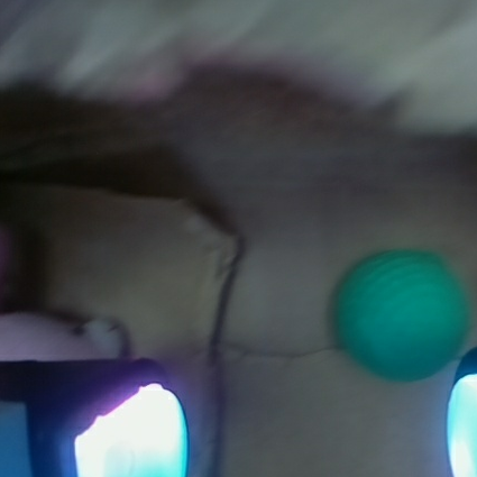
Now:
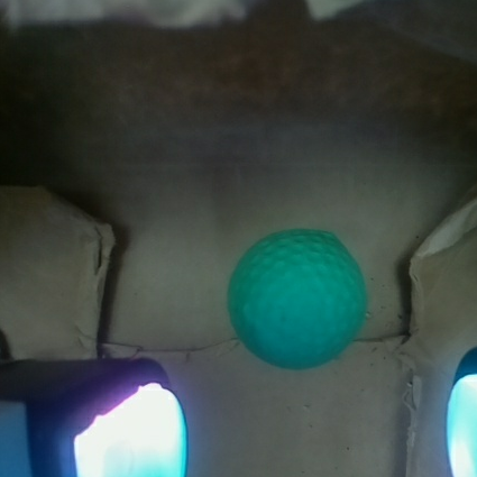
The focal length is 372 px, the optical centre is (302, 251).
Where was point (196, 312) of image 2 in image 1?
[300, 320]
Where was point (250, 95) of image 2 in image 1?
[367, 122]
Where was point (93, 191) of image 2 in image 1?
[213, 204]
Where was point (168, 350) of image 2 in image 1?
[273, 354]
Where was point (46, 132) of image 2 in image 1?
[175, 149]
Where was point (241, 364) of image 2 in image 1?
[338, 371]
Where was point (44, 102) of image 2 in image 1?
[179, 122]
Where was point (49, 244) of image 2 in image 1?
[175, 251]
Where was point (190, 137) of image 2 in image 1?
[304, 158]
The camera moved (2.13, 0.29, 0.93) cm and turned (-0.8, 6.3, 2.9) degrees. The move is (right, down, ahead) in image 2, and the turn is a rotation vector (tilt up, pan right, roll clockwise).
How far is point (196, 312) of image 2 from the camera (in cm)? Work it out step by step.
Same point in image 1: (300, 320)
Lens distortion: small
With the camera's turn undone = (300, 320) rotated by (0.8, -6.3, -2.9) degrees = (262, 316)
Shift in x = 262 − 196 = 66 px
Pixels from centre = 262 − 302 = -40 px
Depth = (focal length × move right − pixels from centre × move ahead) / shift = (372 × 2.13 − (-40) × 0.93) / 66 = (792.36 − (-37.2)) / 66 = 829.56 / 66 = 12.6 cm
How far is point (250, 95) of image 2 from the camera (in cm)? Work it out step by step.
Same point in image 1: (367, 122)
Lens distortion: small
With the camera's turn undone = (367, 122) rotated by (0.8, -6.3, -2.9) degrees = (319, 116)
Shift in x = 319 − 250 = 69 px
Pixels from centre = 319 − 302 = 17 px
Depth = (focal length × move right − pixels from centre × move ahead) / shift = (372 × 2.13 − 17 × 0.93) / 69 = (792.36 − 15.81) / 69 = 776.55 / 69 = 11.3 cm
